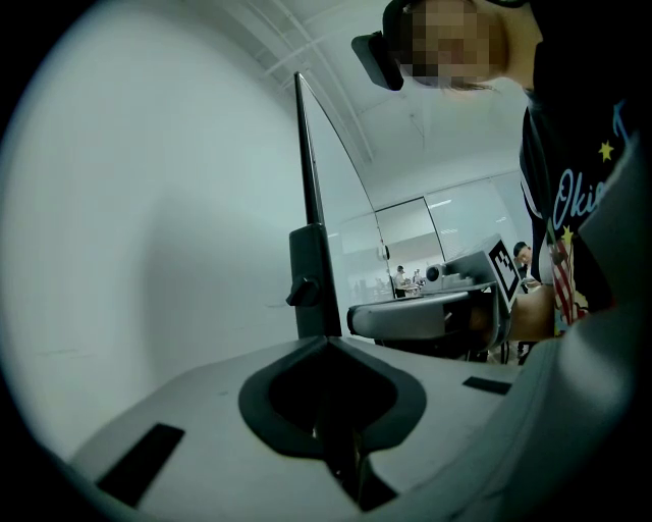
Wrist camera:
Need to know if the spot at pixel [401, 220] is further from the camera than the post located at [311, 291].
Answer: Yep.
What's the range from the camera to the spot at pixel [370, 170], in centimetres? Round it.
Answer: It's roughly 260 centimetres from the lens.
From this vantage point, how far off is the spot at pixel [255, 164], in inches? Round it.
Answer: It's 26 inches away.
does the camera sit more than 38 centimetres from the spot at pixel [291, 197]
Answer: Yep.
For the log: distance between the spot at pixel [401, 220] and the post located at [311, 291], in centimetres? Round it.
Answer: It's about 322 centimetres.
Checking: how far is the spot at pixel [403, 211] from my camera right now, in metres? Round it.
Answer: I'd say 2.75 metres.
